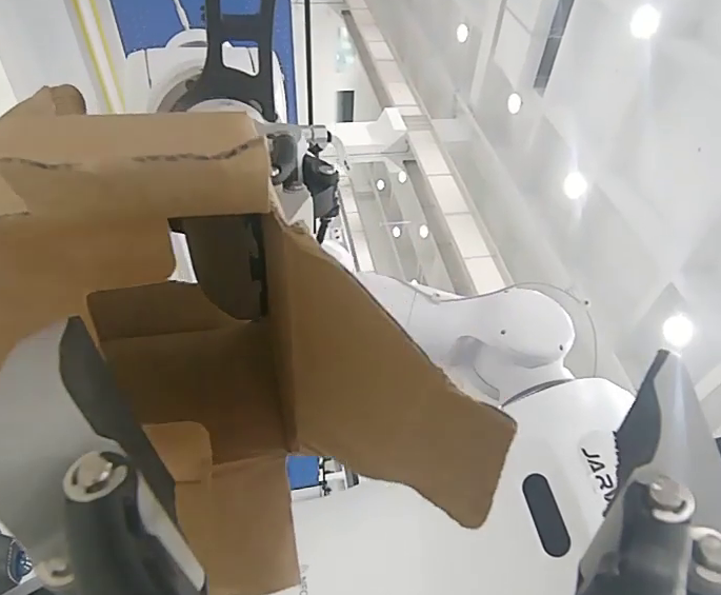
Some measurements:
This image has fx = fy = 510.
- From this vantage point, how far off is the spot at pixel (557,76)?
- 5.03 m
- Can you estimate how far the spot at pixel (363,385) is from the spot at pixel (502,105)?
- 6.56 m
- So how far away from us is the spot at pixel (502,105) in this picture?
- 6.02 m
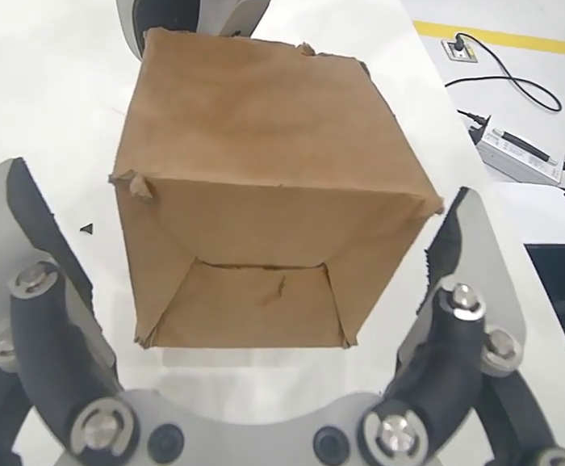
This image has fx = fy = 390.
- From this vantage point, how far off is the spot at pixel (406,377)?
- 0.08 m
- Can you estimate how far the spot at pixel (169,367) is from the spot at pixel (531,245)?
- 0.59 m
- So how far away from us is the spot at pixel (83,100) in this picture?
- 0.27 m
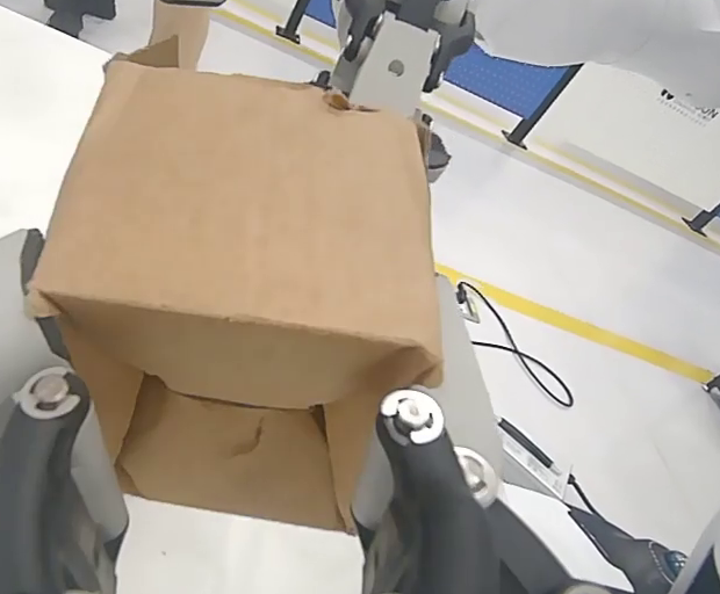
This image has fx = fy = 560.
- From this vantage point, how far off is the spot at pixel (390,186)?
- 0.12 m
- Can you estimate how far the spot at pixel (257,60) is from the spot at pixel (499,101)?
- 1.55 m
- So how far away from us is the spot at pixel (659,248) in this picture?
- 3.29 m
